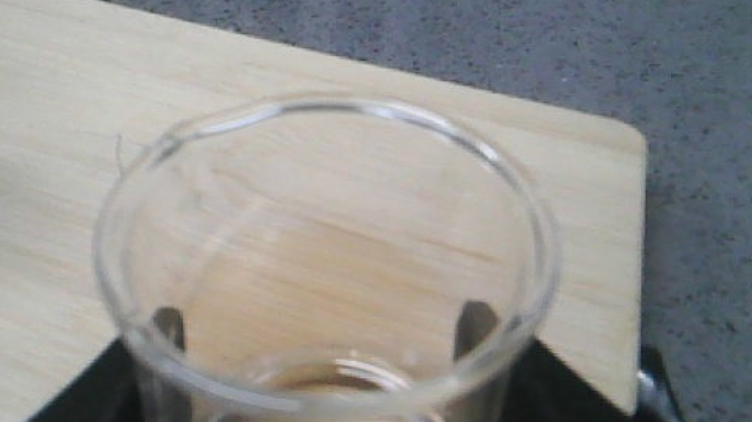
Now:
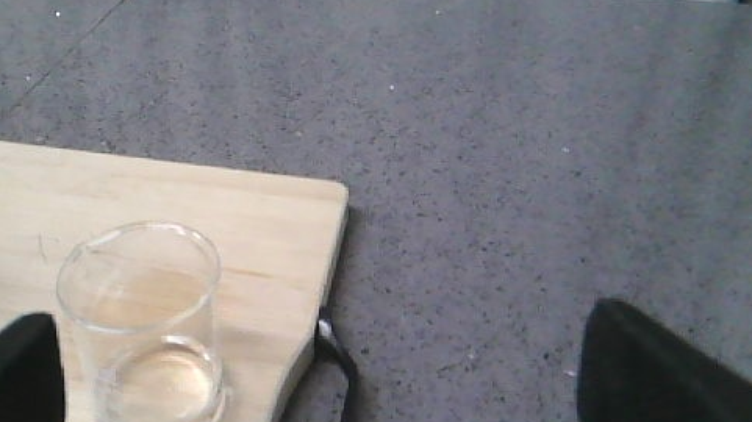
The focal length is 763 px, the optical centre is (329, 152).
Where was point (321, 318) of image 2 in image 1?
[641, 366]
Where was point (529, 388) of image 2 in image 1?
out of view
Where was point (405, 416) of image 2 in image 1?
out of view
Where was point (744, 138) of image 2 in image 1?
out of view
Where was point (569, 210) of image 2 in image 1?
out of view
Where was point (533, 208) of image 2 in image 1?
out of view
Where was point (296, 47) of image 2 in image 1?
out of view
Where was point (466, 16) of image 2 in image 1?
out of view
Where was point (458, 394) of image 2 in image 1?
out of view
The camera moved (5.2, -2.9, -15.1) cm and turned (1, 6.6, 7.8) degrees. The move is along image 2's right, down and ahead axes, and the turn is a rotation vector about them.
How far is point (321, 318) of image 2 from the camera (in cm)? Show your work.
Same point in image 1: (641, 366)
Lens distortion: small
With the camera's turn undone = (641, 366) rotated by (-1, -6.6, -7.8) degrees = (570, 334)
Parallax in x = 570 - 321 = 249 px
Pixels from centre = 570 - 329 = 241 px
Depth = (focal length × move right - pixels from centre × move ahead) / parallax = (763 × 5.2 - 241 × (-15.1)) / 249 = (3967.6 - (-3639.1)) / 249 = 7606.7 / 249 = 30.5 cm
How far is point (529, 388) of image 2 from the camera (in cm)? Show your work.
Same point in image 1: out of view, so can't triangulate
Depth by eye ≈ 29.7 cm
